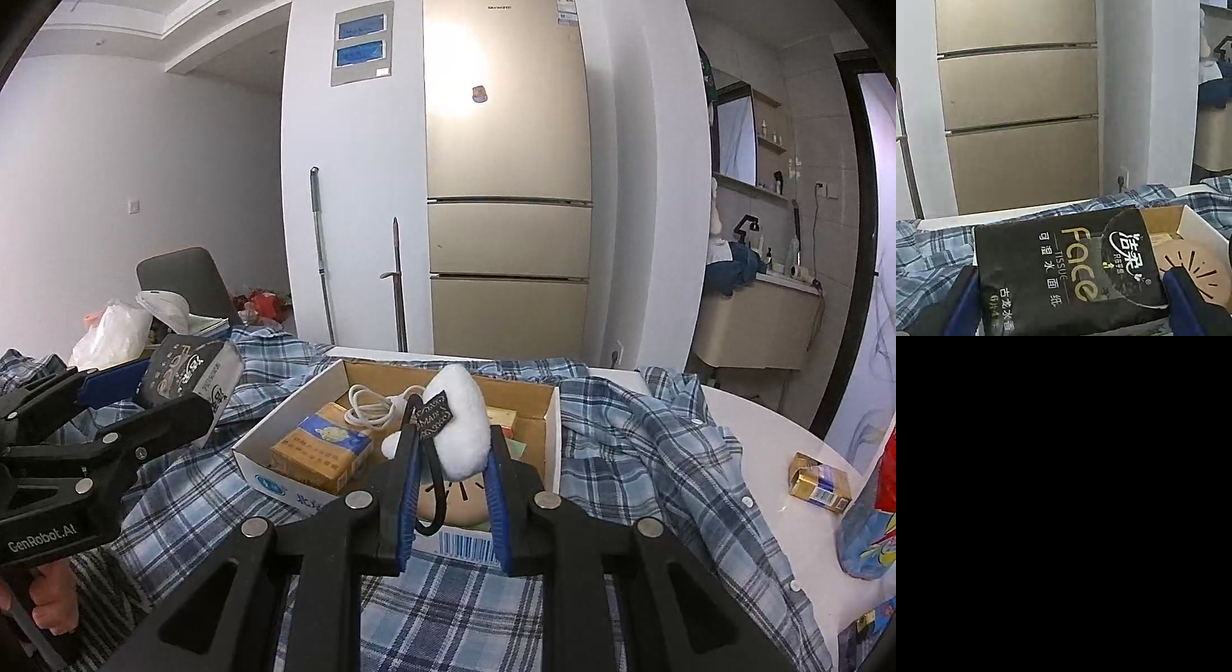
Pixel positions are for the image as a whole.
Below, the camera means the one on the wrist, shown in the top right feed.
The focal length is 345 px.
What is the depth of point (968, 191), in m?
1.139
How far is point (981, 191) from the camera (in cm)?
115.3
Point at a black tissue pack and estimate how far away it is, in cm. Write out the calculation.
Position in the image: (1069, 278)
Opposite edges: (982, 290), (1156, 263)
Size in pixels = sqrt((1156 - 982)^2 + (290 - 263)^2) = 176 px
Real size: about 6.2 cm
Distance from the camera = focal length * real size / size in pixels = 345 * 6.2 / 176 = 12.2 cm
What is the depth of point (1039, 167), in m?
1.188
